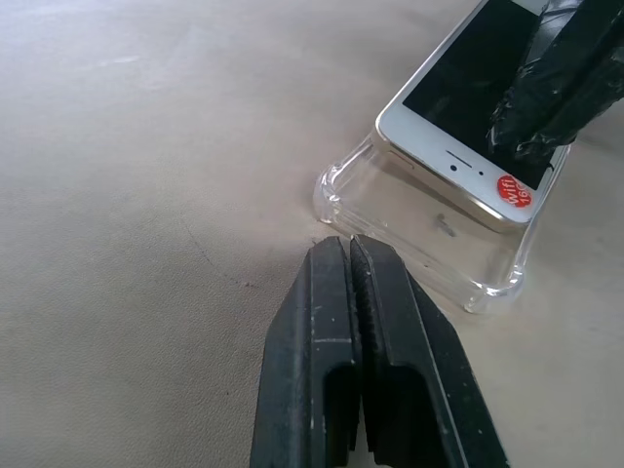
Input: How far apart are the case at <409, 209> and the surface at <87, 363> in real space, point to point?
Output: 93 mm.
Input: Please estimate how far the surface at <465, 269> lies from the surface at <361, 135>.
Output: 55 mm.
Input: Find the real distance, not the image one, between the surface at <214, 31> and the surface at <105, 170>.
Output: 73 mm.
Input: Figure out whether the surface at <214, 31> or the surface at <565, 288> is nearer the camera.
Output: The surface at <565, 288>.
Input: Estimate how far the surface at <550, 145> lies from the surface at <565, 288> in the physical scene.
Output: 42 mm.
Input: How far is the case at <409, 209> from where the picture was taken?
Output: 117 mm.
